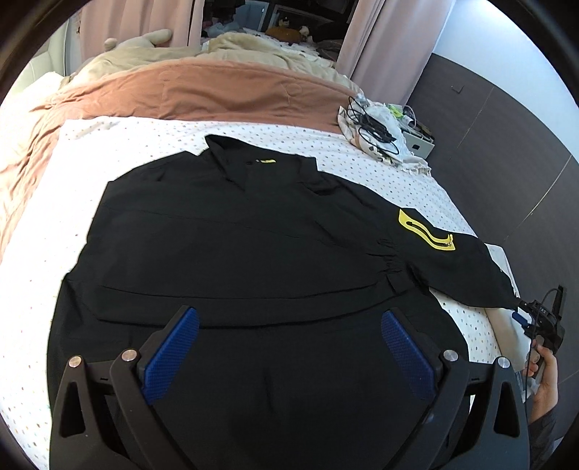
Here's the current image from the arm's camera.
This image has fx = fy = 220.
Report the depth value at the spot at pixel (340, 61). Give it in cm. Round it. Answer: 100 centimeters
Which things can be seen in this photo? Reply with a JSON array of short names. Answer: ["black long-sleeved garment", "white patterned sheet", "peach-coloured bedding", "curtains", "dark panel", "black cable", "gripper fingers with blue pads", "hand holding a device"]
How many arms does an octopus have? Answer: An octopus has eight arms.
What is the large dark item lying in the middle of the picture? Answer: a black long-sleeved garment
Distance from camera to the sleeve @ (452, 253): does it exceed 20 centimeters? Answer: Yes
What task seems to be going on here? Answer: A long-sleeved garment is being spread out or folded on a bed.
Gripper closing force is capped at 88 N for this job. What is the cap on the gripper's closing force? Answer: The gripper's closing force is capped at 88 N.
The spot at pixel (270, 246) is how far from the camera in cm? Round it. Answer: 29 centimeters
